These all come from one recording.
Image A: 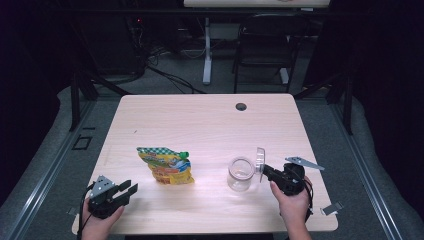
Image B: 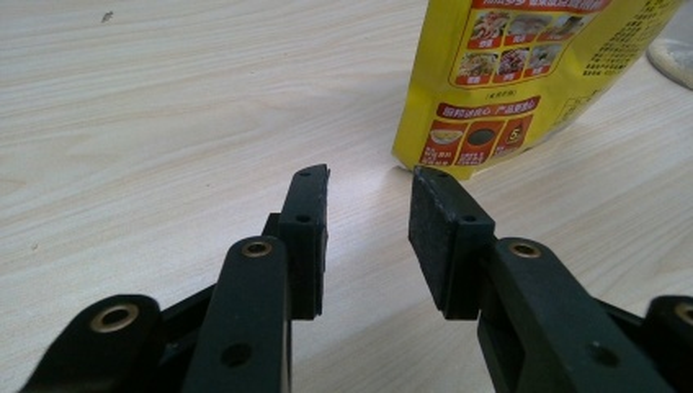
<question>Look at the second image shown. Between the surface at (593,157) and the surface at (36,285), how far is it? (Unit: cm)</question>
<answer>That's roughly 28.8 cm.</answer>
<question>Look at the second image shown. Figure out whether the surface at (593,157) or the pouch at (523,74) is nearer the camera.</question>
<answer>The pouch at (523,74) sits closer.</answer>
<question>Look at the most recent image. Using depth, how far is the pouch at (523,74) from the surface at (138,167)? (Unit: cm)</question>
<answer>18.6 cm</answer>
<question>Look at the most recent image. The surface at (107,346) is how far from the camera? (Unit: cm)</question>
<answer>That's 5.3 cm.</answer>
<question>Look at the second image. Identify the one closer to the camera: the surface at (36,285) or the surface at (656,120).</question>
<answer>That's the surface at (36,285).</answer>
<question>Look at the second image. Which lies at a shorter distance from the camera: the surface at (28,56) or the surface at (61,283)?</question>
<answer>The surface at (61,283) is closest.</answer>
